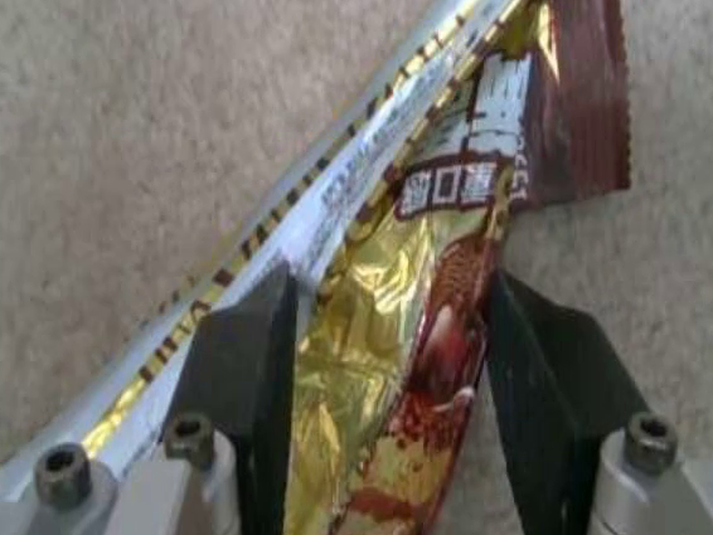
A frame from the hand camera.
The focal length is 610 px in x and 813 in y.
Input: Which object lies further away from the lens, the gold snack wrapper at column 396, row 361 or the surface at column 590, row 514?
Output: the gold snack wrapper at column 396, row 361
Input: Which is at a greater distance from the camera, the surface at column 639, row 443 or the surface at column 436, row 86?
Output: the surface at column 436, row 86
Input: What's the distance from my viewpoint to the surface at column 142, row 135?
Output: 0.143 m
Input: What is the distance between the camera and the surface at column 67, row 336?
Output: 0.141 m
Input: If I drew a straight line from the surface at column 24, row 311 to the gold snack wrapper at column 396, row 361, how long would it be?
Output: 0.089 m
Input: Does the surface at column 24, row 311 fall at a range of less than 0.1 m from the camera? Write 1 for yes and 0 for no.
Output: 0
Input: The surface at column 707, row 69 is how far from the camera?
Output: 0.135 m
